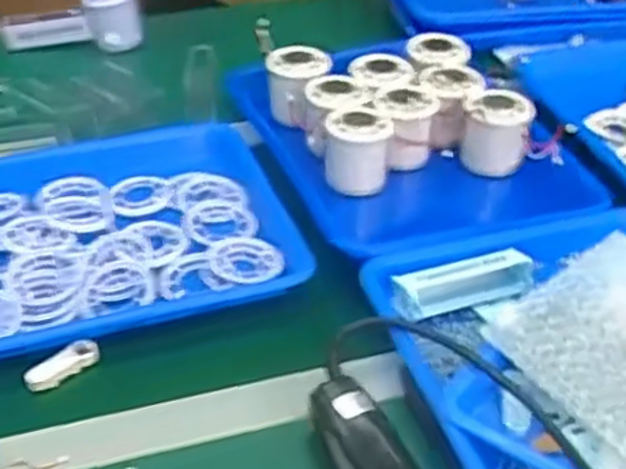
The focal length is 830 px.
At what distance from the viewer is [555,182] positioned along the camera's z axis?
2.471 ft

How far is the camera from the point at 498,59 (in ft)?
3.18

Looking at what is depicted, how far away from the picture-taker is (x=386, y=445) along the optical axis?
18.62 inches

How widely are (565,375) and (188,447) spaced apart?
9.44 inches

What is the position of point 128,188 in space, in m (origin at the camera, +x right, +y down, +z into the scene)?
(-0.164, -0.039, 0.741)

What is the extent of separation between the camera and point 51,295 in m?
0.62

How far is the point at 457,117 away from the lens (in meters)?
0.77

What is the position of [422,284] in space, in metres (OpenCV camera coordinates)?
(0.079, 0.038, 0.610)

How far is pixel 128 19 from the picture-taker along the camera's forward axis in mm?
963

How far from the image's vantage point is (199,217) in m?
0.71

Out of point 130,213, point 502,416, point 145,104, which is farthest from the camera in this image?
point 145,104

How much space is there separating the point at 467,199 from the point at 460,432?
0.35 m

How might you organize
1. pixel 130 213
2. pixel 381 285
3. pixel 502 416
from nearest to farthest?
pixel 502 416
pixel 381 285
pixel 130 213

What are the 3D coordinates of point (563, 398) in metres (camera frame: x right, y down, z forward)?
(0.152, 0.101, 0.503)

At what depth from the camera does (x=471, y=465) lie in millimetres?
478

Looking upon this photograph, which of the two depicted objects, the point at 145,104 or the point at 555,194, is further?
the point at 145,104

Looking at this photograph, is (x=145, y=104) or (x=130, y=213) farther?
(x=145, y=104)

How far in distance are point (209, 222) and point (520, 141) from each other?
0.28 metres

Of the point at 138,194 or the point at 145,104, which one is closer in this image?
the point at 138,194

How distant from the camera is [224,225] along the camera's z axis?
2.291ft

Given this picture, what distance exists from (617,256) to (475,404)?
0.14 metres

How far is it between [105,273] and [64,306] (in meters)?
0.04

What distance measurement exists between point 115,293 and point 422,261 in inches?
9.42
